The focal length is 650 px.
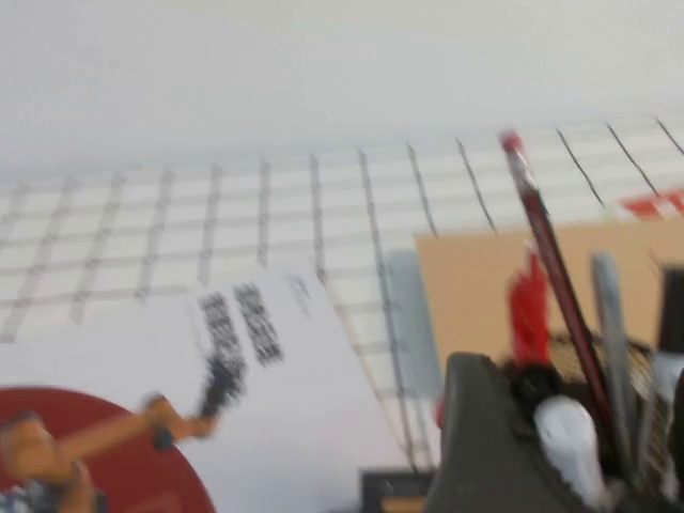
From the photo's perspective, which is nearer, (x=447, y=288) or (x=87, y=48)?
(x=447, y=288)

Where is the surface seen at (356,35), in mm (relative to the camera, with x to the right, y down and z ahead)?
(17, -191, 541)

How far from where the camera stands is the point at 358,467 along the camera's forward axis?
366 millimetres

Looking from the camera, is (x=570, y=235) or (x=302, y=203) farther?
(x=302, y=203)

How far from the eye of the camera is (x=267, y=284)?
1.591 ft

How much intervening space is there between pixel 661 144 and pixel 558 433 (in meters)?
0.491

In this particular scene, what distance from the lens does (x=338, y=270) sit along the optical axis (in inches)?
19.34

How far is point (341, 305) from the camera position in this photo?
46.3cm

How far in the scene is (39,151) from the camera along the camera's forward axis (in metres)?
0.613

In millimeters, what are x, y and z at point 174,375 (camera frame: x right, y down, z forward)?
(-107, 73, 430)

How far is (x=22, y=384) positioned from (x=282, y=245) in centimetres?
20.9

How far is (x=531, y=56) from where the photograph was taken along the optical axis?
1.838 feet

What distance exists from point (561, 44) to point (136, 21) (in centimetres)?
35.5

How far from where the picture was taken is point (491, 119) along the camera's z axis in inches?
23.63

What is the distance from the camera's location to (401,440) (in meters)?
0.375

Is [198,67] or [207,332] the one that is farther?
[198,67]

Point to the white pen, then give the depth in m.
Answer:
(566, 445), 0.172 m

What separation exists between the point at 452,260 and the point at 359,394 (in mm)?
117
